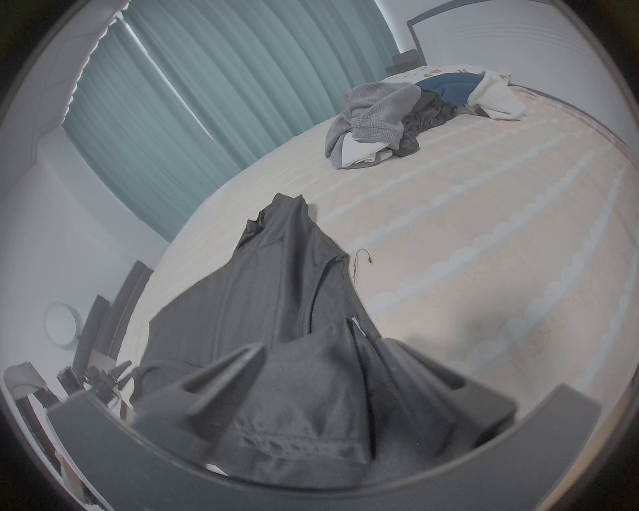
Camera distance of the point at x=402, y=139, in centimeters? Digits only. 25.0
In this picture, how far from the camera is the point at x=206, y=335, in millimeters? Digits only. 223
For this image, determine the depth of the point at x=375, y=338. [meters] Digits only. 0.128
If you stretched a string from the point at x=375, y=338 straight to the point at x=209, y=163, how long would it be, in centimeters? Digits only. 190.0
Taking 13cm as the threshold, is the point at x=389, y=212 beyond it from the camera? yes
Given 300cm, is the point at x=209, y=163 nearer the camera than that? yes
